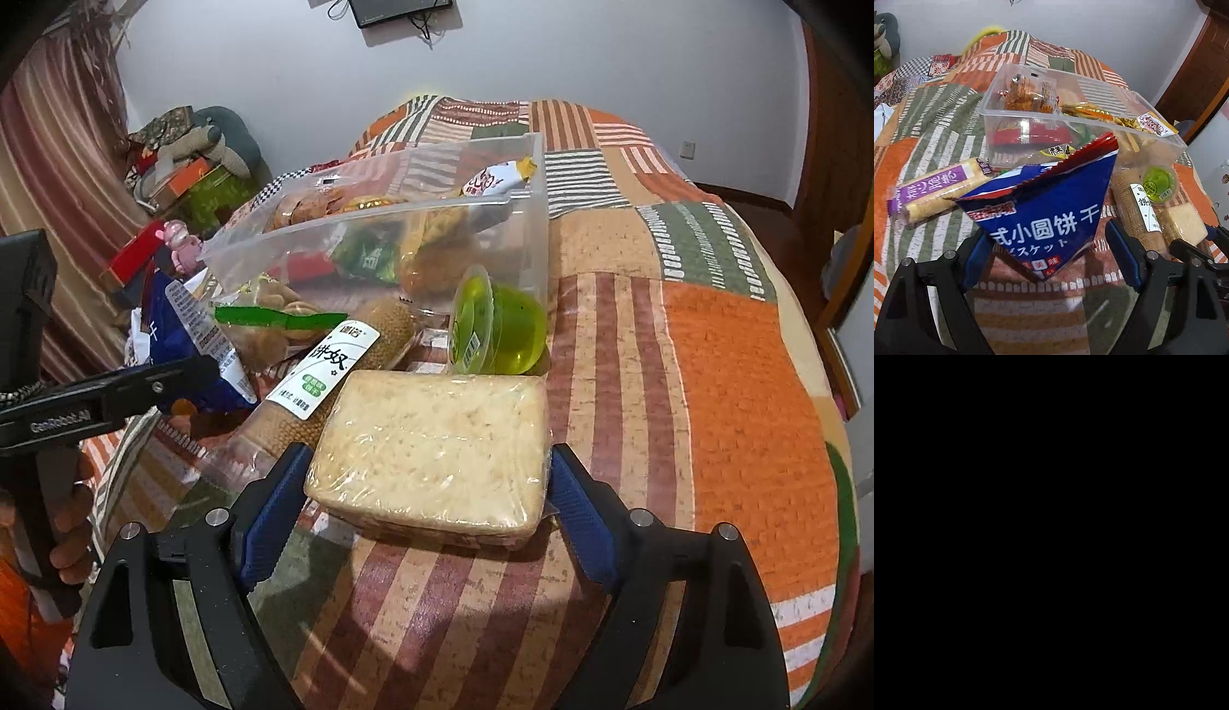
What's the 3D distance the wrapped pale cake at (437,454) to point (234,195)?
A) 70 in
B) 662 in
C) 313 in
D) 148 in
A)
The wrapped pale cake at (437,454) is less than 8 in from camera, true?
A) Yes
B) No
A)
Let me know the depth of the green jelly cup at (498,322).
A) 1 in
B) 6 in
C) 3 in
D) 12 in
B)
